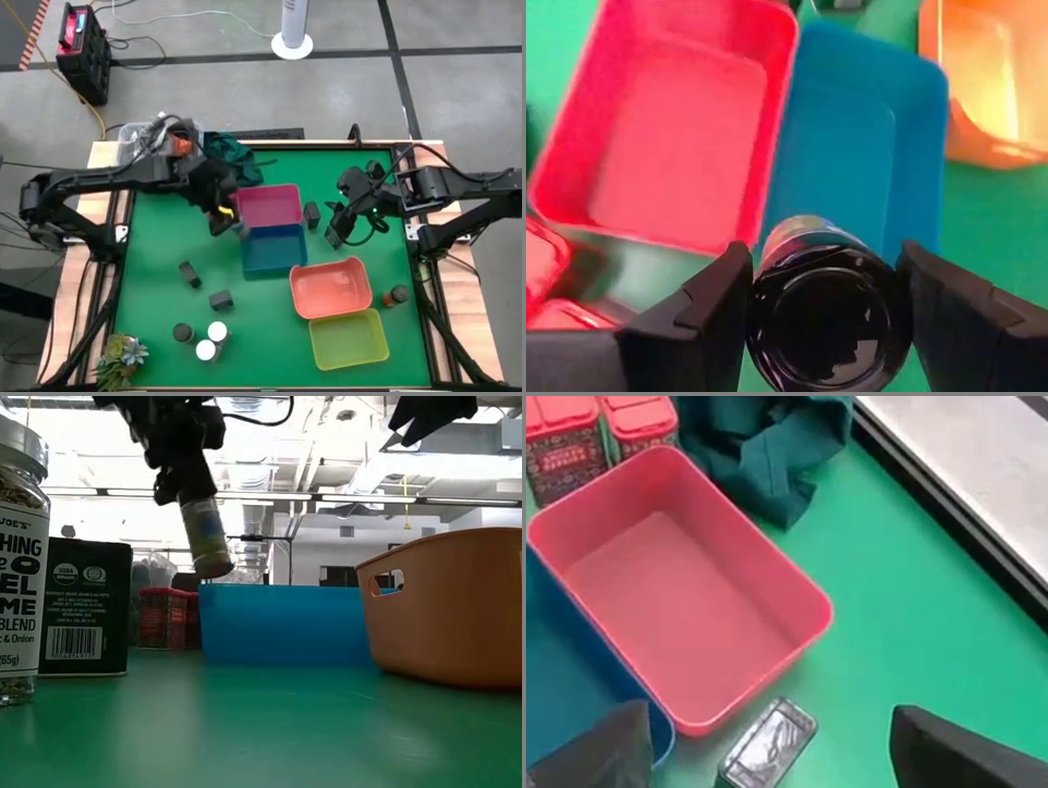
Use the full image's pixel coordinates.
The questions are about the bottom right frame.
Is the grey box at <766, 748> nearer to the point the photo was taken from than pixel <703, 766>? Answer yes or no.
yes
How far off is the grey box at <766, 748> from pixel <703, 766>? Roughly is fine.
9 cm
Let me check the distance from pixel <917, 720> to pixel <710, 514>. Roughly is fine.
34 cm
